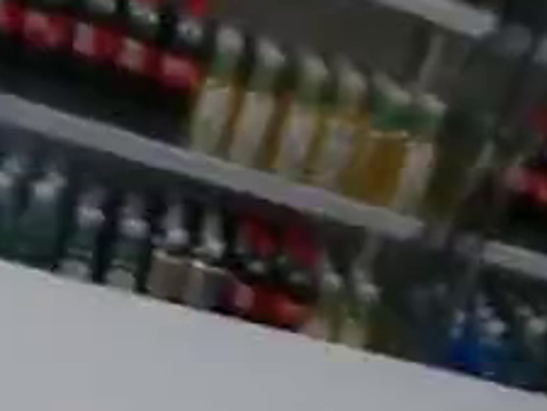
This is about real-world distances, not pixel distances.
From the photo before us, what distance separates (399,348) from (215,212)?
430 mm

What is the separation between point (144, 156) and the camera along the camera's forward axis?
130.3cm

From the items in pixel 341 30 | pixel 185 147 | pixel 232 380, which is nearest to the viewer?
pixel 232 380

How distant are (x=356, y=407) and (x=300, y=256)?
0.89m

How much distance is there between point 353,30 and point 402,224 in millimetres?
479

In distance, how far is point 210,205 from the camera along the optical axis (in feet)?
5.08

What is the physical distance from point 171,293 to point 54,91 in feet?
1.25

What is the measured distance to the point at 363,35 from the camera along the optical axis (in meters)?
1.67

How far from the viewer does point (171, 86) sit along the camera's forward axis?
4.280 ft

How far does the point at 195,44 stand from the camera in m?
1.29

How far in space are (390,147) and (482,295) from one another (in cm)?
41.8

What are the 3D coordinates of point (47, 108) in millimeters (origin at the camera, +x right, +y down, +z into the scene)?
(-344, -146, 1246)

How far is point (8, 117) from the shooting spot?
1.26 m

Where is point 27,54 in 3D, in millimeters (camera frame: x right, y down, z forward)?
(-379, -230, 1268)

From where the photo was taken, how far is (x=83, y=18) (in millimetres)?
1259

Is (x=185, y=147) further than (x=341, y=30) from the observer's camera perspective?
No

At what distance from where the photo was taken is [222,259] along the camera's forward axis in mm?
1382

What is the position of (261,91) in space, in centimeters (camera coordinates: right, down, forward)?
(-1.9, -18.3, 132.4)

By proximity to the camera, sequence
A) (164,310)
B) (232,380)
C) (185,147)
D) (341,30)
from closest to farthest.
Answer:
(232,380) → (164,310) → (185,147) → (341,30)

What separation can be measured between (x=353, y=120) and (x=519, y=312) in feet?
1.72

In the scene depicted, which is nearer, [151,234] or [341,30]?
[151,234]

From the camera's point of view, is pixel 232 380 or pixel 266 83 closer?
pixel 232 380

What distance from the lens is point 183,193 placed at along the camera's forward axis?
156.7 centimetres
